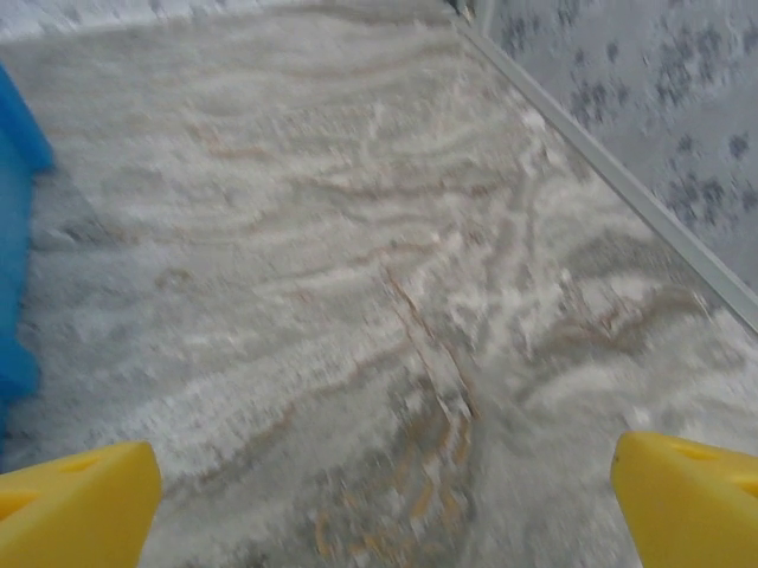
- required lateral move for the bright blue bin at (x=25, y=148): Left.
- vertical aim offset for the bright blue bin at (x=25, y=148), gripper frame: 0.04 metres up.
